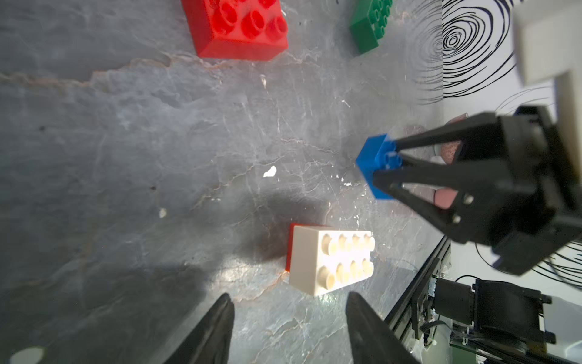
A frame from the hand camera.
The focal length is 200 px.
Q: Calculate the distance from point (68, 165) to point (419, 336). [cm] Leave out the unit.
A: 47.5
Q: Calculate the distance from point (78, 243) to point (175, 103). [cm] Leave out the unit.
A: 6.2
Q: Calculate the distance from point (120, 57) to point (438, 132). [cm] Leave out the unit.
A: 20.7
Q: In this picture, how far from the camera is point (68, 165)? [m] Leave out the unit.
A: 0.070
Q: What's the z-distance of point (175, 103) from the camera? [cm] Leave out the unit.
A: 9.4
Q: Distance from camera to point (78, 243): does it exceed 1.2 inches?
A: Yes
